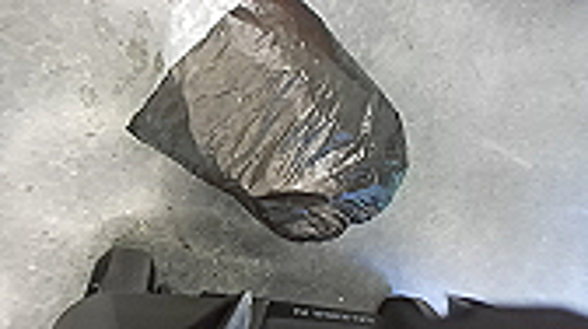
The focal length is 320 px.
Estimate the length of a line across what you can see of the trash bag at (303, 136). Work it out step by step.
Actual size ≈ 29.7 cm
Edge pixels: (194, 51), (387, 202)
Apparent size = √((387 - 194)² + (202 - 51)²) = 245 px
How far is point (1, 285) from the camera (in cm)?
44.4
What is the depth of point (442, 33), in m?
0.740
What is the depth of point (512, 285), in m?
0.985
